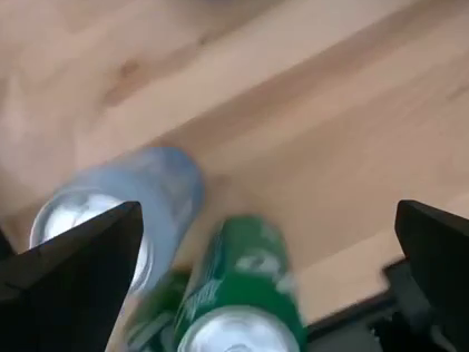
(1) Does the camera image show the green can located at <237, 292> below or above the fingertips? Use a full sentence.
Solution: The green can located at <237, 292> appears below the fingertips in the camera image.
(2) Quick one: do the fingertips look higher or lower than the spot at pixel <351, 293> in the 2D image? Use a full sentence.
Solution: The fingertips are higher in the 2D image.
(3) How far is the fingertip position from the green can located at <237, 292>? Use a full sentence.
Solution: Distance from the claw tips to the green can located at <237, 292> is estimated at 71 mm.
